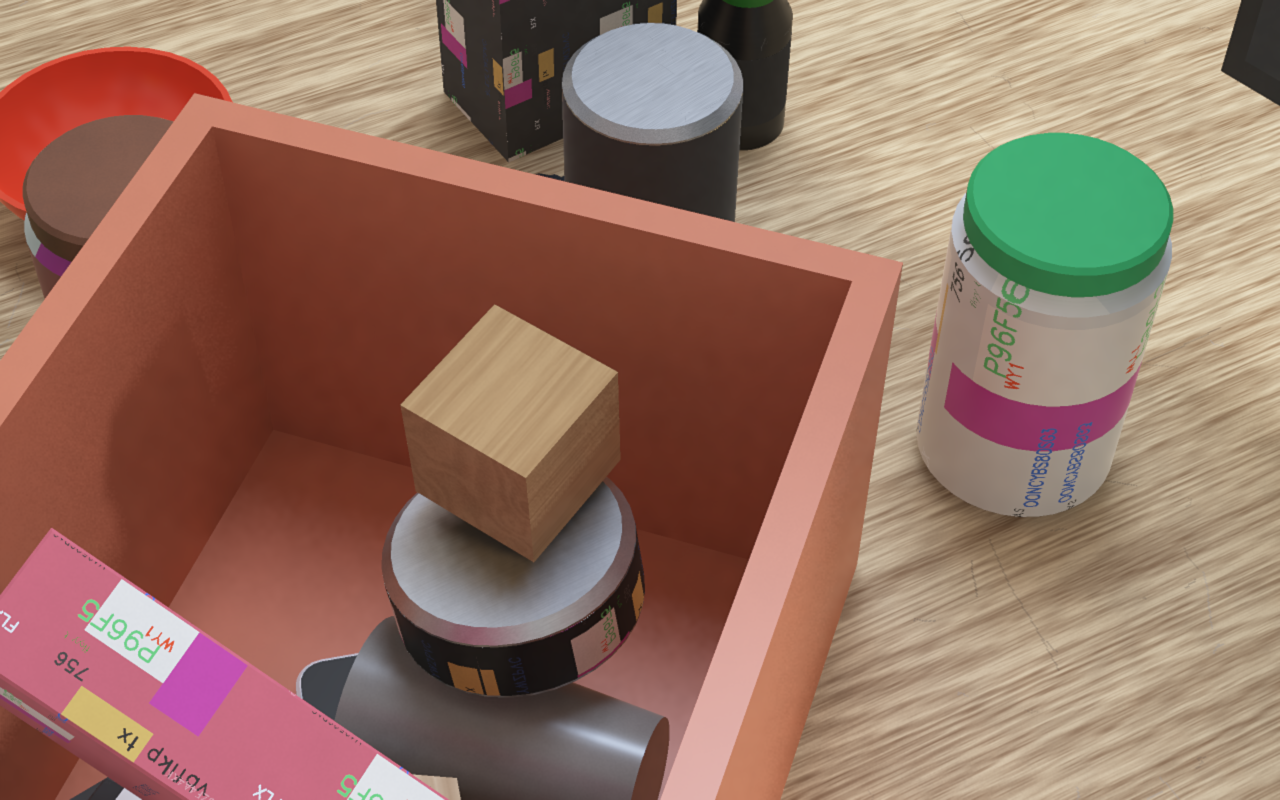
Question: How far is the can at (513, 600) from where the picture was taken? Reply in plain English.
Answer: The can at (513, 600) sits about 64.6 cm away.

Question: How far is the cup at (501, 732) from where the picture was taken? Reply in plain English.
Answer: The cup at (501, 732) sits about 66.3 cm away.

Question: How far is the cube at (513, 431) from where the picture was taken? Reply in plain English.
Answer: The cube at (513, 431) sits about 62.8 cm away.

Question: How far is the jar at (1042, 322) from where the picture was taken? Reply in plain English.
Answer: The jar at (1042, 322) sits about 72.5 cm away.

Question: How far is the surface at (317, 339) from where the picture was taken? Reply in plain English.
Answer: The surface at (317, 339) sits about 78.4 cm away.

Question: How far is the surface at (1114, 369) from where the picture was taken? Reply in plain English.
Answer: The surface at (1114, 369) sits about 75.0 cm away.

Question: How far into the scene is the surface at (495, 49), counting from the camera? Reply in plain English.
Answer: Close to 90.4 cm.

